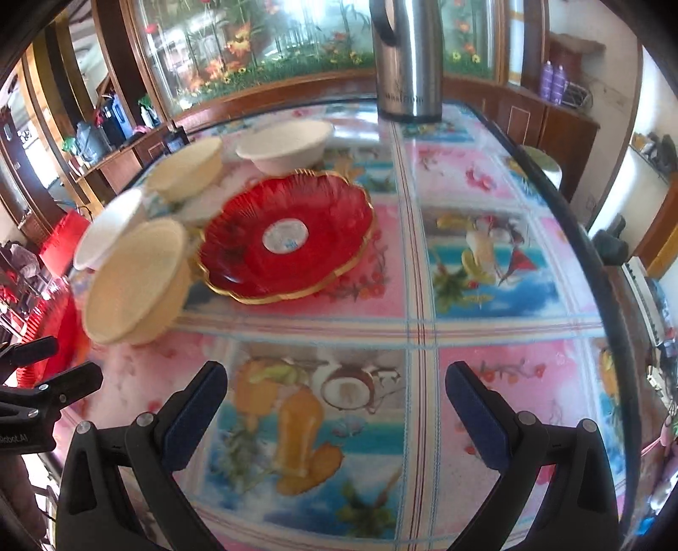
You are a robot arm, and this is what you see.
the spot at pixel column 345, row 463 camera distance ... 0.128 metres.
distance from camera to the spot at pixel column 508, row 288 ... 0.179 metres.
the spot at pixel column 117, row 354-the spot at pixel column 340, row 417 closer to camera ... The spot at pixel column 340, row 417.
